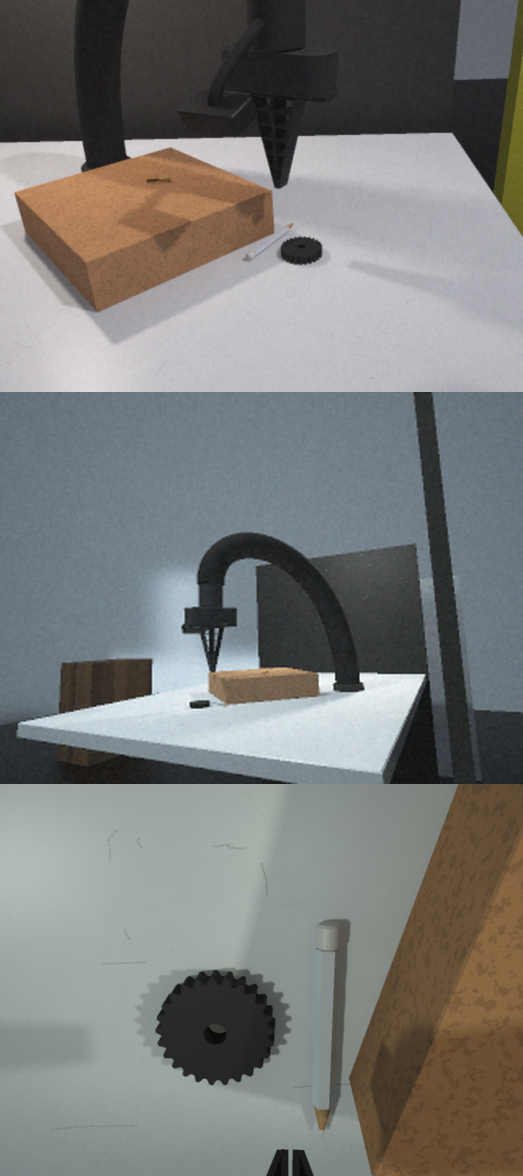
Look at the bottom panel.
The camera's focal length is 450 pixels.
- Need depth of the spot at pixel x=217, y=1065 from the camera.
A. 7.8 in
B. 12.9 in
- A
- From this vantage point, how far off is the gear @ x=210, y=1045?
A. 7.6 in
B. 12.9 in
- A
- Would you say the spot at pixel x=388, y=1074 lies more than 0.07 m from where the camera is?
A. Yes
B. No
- A
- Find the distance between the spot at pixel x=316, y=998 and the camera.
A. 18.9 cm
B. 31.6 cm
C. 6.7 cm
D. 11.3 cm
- A
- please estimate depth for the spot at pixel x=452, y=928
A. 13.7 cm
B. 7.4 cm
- A
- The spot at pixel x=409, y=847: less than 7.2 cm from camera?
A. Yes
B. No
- B
